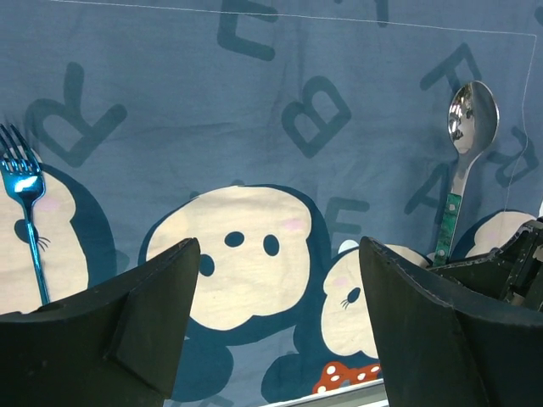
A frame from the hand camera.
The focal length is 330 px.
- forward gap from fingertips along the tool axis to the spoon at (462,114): 17.5 cm
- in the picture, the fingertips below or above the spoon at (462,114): below
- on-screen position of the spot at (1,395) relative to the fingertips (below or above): below
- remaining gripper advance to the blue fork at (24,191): 7.0 cm
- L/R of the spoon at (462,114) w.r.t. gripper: right
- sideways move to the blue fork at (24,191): 17.6 cm to the left
